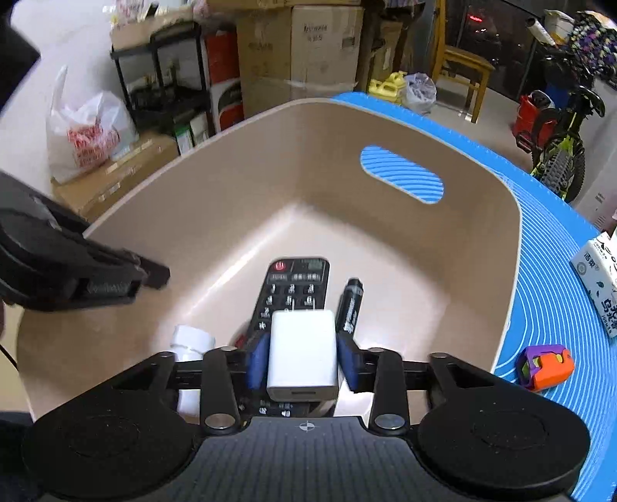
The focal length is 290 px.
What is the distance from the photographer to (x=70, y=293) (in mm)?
77

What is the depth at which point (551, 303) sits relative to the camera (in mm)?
251

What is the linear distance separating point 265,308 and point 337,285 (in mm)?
81

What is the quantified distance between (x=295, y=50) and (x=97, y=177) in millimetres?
732

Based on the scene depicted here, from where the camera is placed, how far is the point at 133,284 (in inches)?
4.80

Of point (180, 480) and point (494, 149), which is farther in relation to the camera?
point (494, 149)

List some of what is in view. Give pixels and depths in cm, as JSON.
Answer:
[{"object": "orange-and-purple toy", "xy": [544, 367], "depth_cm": 18.8}, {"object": "beige bin", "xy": [482, 216], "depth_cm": 19.6}, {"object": "white charger block", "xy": [302, 353], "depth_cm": 12.9}]

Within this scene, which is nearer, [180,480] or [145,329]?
[180,480]

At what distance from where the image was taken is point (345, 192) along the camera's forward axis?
27.9 centimetres

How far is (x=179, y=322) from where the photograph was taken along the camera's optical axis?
0.224 meters

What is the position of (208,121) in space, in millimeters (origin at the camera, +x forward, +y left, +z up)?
(932, 377, 565)

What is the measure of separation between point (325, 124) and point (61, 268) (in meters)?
0.231

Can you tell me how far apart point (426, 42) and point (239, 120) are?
1515mm

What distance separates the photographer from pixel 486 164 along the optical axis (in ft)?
1.295

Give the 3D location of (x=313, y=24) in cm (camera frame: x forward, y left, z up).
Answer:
(63.3, -1.4, 74.3)

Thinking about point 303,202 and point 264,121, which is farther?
point 303,202

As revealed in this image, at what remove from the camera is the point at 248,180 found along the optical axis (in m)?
0.232

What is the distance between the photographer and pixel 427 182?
35.0 centimetres
